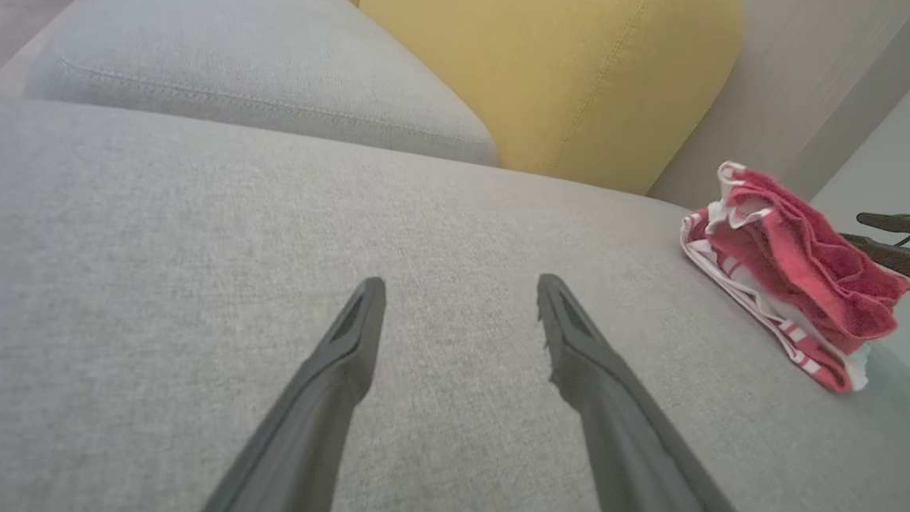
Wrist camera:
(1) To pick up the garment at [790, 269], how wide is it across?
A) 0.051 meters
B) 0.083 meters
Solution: B
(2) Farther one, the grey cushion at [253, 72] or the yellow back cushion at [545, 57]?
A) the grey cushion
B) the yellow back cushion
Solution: B
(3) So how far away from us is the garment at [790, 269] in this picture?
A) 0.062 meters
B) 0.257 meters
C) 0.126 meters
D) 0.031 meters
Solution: B
